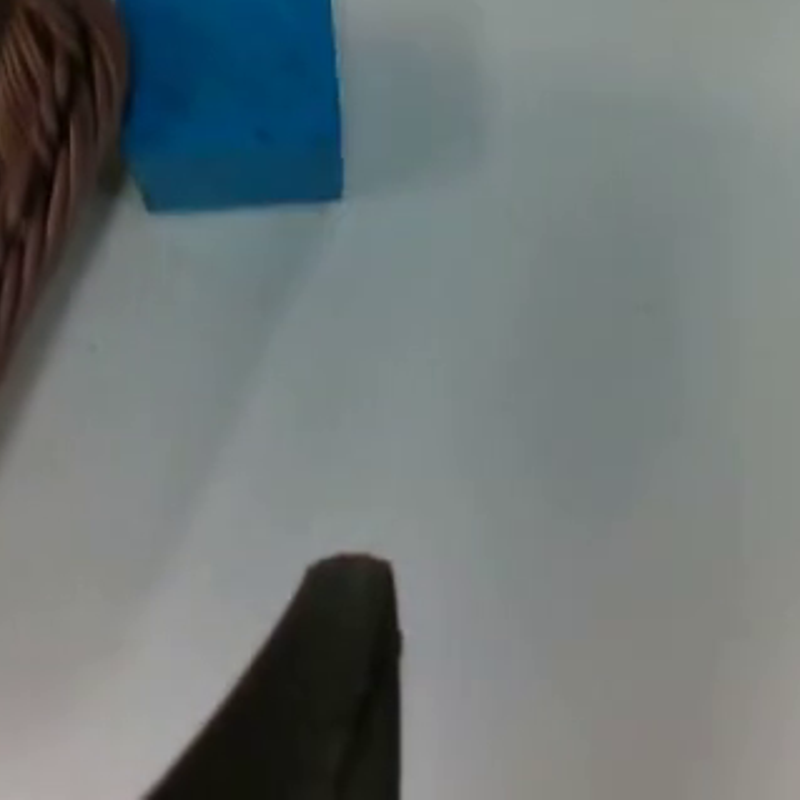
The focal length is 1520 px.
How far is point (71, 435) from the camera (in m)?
0.368
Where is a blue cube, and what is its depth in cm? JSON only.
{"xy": [234, 81], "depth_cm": 34.7}
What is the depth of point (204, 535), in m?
0.363
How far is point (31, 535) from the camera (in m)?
0.360
